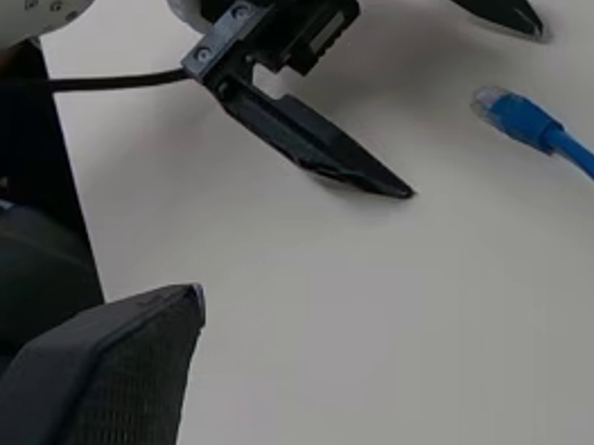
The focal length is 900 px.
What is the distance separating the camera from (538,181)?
0.267 meters

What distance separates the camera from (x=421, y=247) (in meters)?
0.277

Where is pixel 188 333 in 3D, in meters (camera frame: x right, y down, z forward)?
(-0.012, 0.012, 0.102)

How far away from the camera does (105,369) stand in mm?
76

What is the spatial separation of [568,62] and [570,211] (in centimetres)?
6.3

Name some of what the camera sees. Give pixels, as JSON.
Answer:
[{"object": "counter", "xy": [446, 437]}]

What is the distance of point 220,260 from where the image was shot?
33.3cm

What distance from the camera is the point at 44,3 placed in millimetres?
359

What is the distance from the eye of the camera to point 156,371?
8.7cm

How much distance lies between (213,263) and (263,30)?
0.086m

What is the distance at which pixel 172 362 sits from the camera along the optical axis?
9.4cm

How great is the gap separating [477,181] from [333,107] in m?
0.090

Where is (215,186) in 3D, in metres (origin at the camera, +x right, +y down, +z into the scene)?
(-0.032, -0.014, 0.367)

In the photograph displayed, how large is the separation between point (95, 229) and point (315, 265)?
143 millimetres

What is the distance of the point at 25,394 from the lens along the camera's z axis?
0.073 meters
